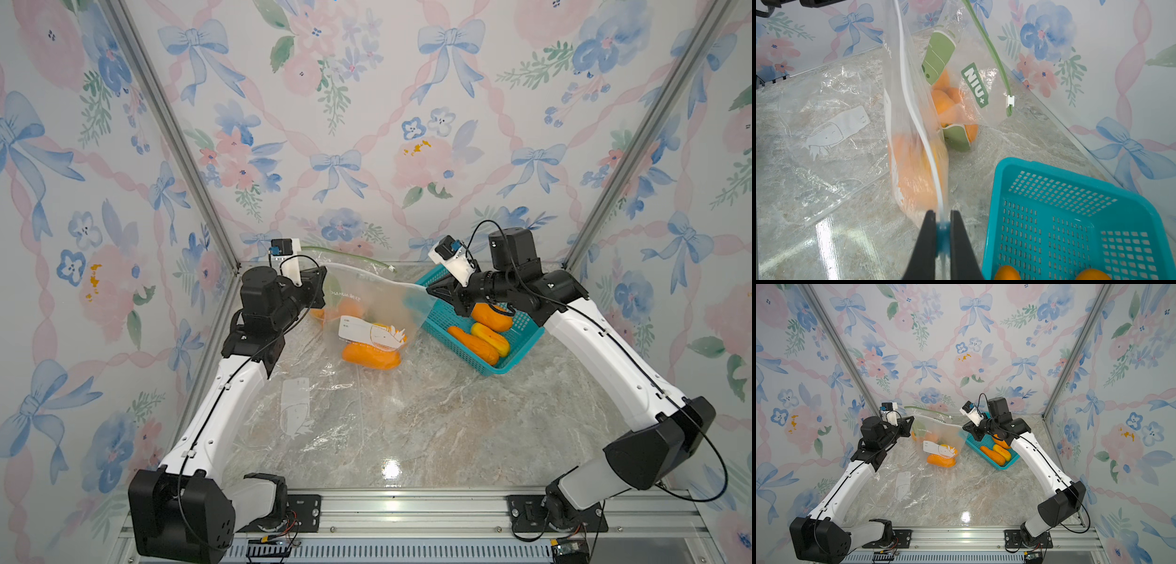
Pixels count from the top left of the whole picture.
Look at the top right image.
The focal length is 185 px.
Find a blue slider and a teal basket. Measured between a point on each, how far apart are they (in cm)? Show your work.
Blue slider: at (943, 231), depth ≈ 8.3 cm
Teal basket: at (1065, 175), depth ≈ 33.8 cm
Gap across the image ≈ 22.7 cm
Depth gap = 33.8 - 8.3 = 25.5 cm
Total distance = √(gap across the image² + depth gap²) = √(22.7² + 25.5²) = 34.1 cm
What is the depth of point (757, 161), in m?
0.435
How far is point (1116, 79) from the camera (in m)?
0.378
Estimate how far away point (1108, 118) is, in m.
0.420
